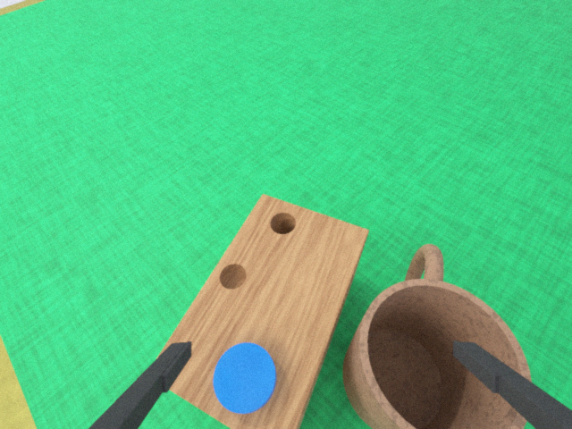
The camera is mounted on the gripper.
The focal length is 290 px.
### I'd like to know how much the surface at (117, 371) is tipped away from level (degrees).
0°

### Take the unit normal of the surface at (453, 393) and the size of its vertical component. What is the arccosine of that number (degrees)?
89°

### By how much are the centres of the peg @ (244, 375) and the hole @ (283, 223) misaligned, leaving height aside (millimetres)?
90 millimeters

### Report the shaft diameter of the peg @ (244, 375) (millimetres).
29 millimeters

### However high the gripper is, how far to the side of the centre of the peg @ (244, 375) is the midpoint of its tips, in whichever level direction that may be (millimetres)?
35 millimeters

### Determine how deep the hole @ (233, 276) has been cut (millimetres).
9 millimeters

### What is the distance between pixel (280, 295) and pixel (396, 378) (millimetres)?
107 millimeters

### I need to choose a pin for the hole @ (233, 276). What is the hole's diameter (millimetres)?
16 millimeters

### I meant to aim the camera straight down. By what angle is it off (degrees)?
35°

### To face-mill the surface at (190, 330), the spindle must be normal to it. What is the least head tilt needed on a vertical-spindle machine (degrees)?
0°

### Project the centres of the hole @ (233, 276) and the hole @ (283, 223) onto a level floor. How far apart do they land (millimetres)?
46 millimeters

